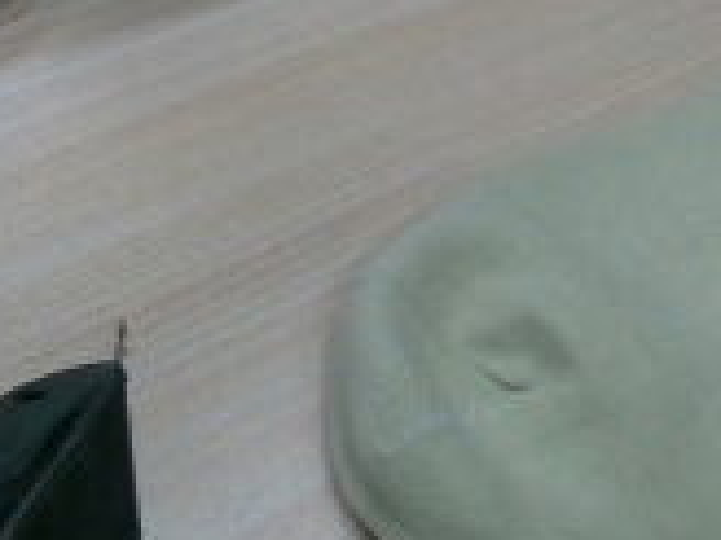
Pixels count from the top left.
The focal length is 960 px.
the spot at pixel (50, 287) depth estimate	16 cm
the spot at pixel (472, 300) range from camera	16 cm
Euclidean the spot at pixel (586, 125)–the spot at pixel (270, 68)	6 cm
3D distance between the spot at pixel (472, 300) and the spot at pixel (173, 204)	5 cm
